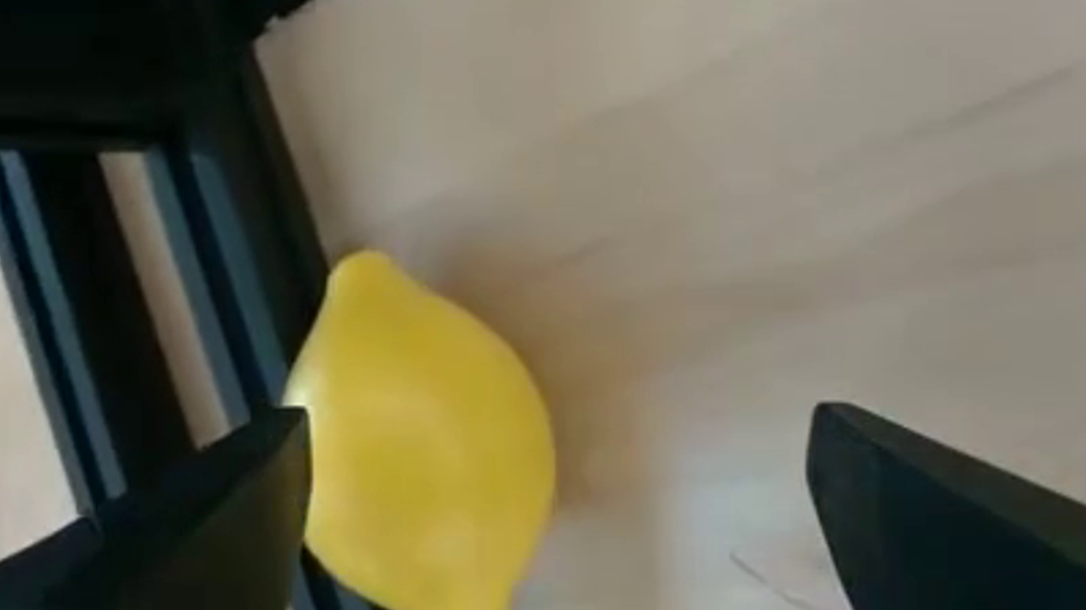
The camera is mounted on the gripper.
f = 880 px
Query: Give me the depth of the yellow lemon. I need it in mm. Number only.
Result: 131
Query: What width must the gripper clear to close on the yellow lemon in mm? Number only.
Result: 45
